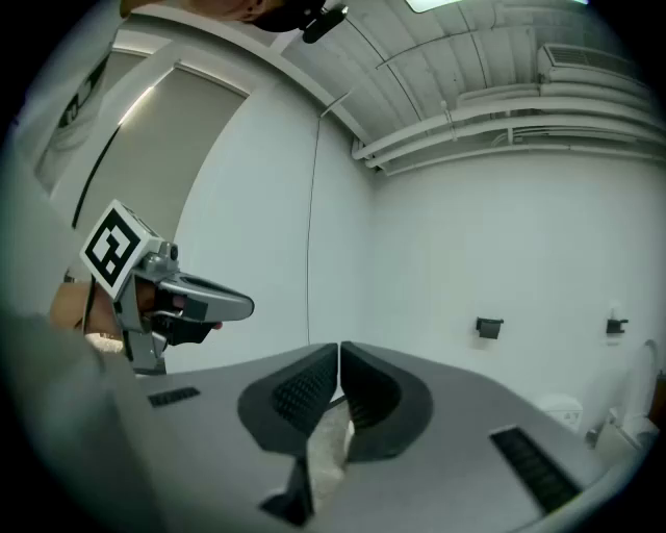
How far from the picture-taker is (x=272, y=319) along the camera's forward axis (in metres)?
0.88

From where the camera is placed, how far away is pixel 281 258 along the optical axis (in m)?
0.94

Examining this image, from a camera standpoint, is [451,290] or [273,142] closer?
[273,142]

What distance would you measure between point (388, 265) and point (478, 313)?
2.831 ft

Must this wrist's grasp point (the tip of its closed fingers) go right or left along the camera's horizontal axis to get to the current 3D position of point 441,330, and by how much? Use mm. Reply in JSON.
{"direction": "right", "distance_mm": 804}

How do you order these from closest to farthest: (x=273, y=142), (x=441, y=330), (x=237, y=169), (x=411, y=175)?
(x=237, y=169)
(x=273, y=142)
(x=441, y=330)
(x=411, y=175)

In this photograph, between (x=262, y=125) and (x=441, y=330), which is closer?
(x=262, y=125)

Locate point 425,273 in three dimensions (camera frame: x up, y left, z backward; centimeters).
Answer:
(-7.7, -73.3, -123.2)

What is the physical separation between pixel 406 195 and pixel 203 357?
6.741 ft

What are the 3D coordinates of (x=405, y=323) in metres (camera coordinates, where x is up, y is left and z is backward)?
(-0.509, -0.576, -1.250)

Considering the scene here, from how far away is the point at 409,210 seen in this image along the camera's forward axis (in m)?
1.44

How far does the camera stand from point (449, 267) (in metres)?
1.10

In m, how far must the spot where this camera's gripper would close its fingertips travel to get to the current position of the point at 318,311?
1.09

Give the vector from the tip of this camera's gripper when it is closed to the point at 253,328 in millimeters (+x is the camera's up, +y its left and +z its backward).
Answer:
(-313, 477, -689)

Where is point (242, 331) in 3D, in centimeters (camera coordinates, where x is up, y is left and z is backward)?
(-37.2, 52.6, -75.1)

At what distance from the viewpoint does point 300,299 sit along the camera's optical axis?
1.03 m

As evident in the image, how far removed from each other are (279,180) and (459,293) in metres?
1.51

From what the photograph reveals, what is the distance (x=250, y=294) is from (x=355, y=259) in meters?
0.96

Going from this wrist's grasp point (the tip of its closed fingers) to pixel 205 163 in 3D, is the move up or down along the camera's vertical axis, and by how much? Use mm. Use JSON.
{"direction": "up", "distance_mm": 582}

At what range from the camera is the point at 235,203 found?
0.74 metres

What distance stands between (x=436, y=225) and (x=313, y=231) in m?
1.05

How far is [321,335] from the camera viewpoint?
3.785ft

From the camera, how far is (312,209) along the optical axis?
112.1 centimetres

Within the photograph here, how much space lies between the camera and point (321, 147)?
1.17 meters

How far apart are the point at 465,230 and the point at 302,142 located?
4.848 feet

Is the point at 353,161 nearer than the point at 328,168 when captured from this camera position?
No

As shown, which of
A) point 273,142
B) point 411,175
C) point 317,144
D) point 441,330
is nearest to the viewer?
point 273,142
